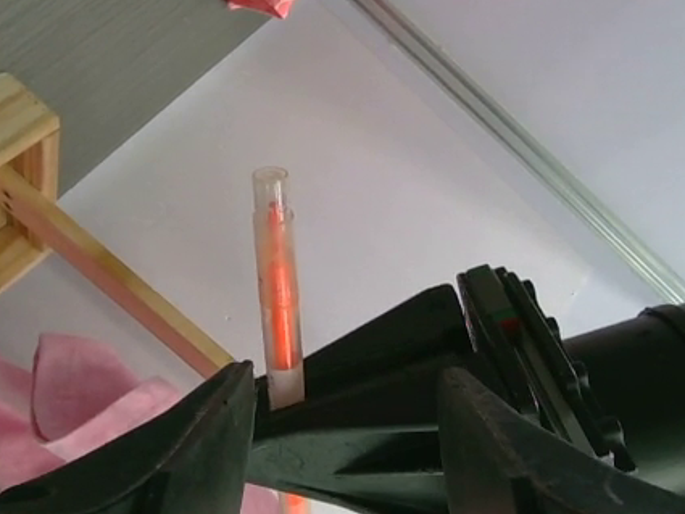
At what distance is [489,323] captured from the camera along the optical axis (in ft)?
0.551

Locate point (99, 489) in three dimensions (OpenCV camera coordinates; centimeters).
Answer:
(-2.8, 2.7, 7.2)

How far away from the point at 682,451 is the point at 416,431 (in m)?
0.075

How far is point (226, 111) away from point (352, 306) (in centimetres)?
30.5

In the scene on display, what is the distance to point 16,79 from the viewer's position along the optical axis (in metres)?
0.498

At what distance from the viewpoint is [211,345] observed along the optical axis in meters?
0.552

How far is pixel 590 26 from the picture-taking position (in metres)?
0.760

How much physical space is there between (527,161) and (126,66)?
577 mm

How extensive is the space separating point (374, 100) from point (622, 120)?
0.335 m

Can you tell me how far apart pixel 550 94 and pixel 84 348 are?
0.720 meters

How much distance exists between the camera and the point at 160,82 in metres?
0.734

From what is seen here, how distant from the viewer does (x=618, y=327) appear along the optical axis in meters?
0.186

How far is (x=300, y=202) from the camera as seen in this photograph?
33.25 inches

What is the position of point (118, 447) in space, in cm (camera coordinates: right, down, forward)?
(-3.3, 2.8, 9.1)

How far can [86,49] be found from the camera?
54.9 cm

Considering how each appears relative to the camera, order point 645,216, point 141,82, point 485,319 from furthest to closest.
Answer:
point 645,216 > point 141,82 > point 485,319

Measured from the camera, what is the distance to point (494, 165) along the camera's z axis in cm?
95.4

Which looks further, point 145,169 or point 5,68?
point 145,169

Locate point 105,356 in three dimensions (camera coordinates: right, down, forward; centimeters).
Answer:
(-13.5, 5.7, 36.1)

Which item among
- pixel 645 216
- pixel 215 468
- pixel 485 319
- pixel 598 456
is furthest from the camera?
pixel 645 216

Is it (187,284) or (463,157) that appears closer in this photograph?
(187,284)

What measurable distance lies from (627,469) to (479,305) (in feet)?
0.182

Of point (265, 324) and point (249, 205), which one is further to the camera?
point (249, 205)
